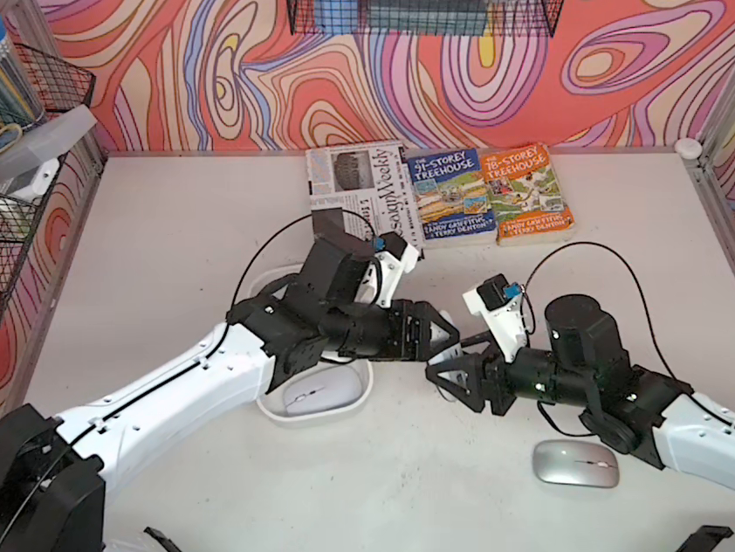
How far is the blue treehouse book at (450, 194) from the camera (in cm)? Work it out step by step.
True span: about 12.5 cm
Edges: (416, 202), (485, 187)
Span in pixels = sqrt((485 - 416)^2 + (202 - 187)^2) = 71 px
Focal length: about 640 px
Distance = focal length * true span / span in pixels = 640 * 12.5 / 71 = 112.7 cm
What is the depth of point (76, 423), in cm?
45.4
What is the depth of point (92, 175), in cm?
125.2
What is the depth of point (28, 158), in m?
0.720
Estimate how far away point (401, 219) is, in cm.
107.5
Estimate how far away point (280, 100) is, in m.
1.177
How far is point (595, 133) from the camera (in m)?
1.252
